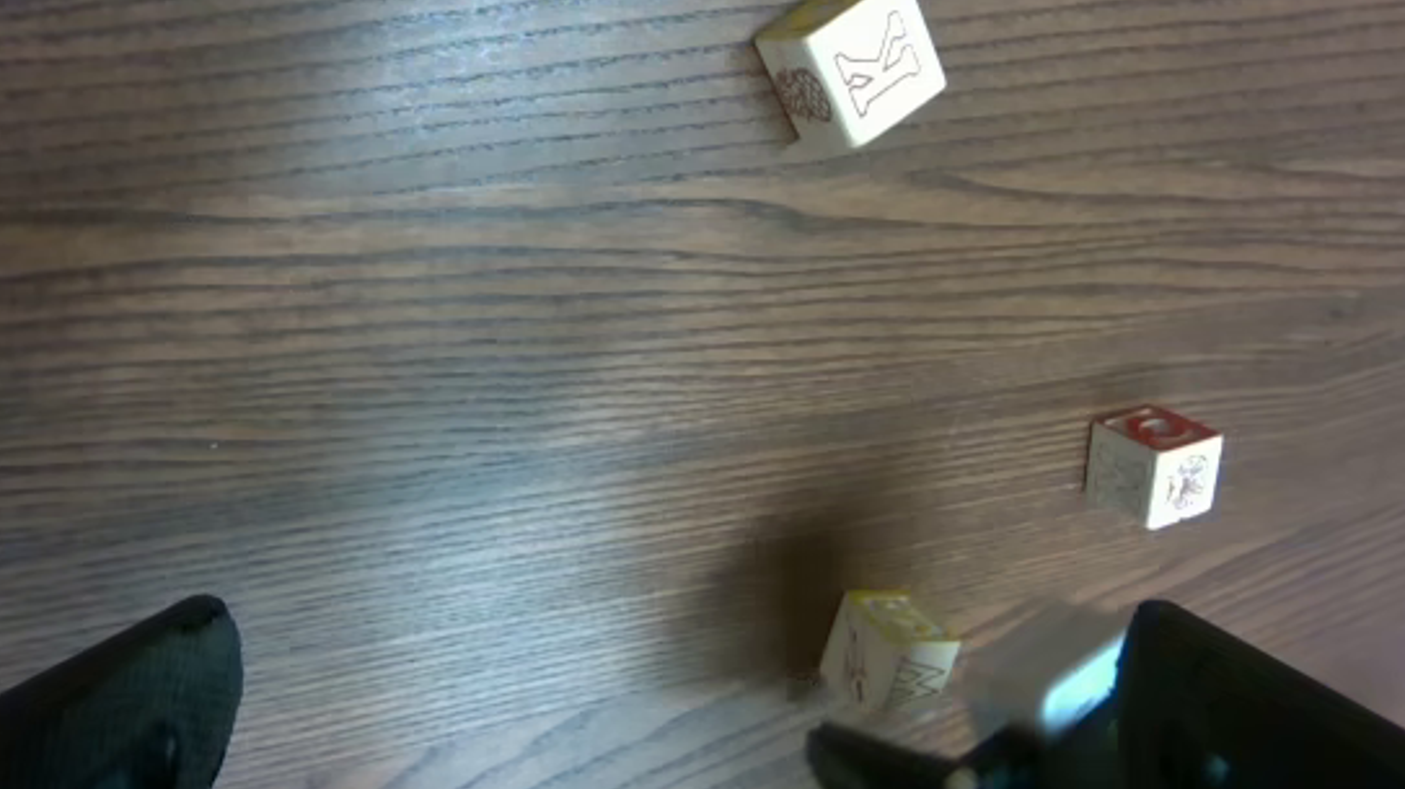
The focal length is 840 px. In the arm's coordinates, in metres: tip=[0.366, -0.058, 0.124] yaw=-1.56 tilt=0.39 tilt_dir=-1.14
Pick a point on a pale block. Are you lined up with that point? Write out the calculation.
Pale block: at (888, 653)
Where the gripper would land: (479, 333)
Gap right in the image ≈ 0.121 m
Gap up in the image ≈ -0.112 m
Image right, in the arm's axes = (cos(yaw), sin(yaw)) = (cos(-1.56), sin(-1.56)) = (0.011, -1.000)
Image up, in the arm's axes = (-sin(yaw), cos(yaw)) = (1.000, 0.011)
Move = gap right · image right + gap up · image up = 0.121 · (0.011, -1.000) + (-0.112) · (1.000, 0.011) = (-0.111, -0.122) m
Target = tip + move = (0.366, -0.058) + (-0.111, -0.122) = (0.255, -0.180) m
Length of the move = √((-0.111)² + (-0.122)²) = 0.165 m
Lined up (within 0.02 m)? 0.165 ≥ 0.02, so no
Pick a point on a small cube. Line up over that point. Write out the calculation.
Small cube: at (1155, 451)
Where the gripper would land: (479, 333)
Gap right in the image ≈ 0.217 m
Gap up in the image ≈ -0.053 m
Image right, in the arm's axes = (cos(yaw), sin(yaw)) = (cos(-1.56), sin(-1.56)) = (0.011, -1.000)
Image up, in the arm's axes = (-sin(yaw), cos(yaw)) = (1.000, 0.011)
Move = gap right · image right + gap up · image up = 0.217 · (0.011, -1.000) + (-0.053) · (1.000, 0.011) = (-0.051, -0.218) m
Target = tip + move = (0.366, -0.058) + (-0.051, -0.218) = (0.315, -0.276) m
Length of the move = √((-0.051)² + (-0.218)²) = 0.224 m
Lined up to begin with (within 0.02 m)? 0.224 ≥ 0.02, so no
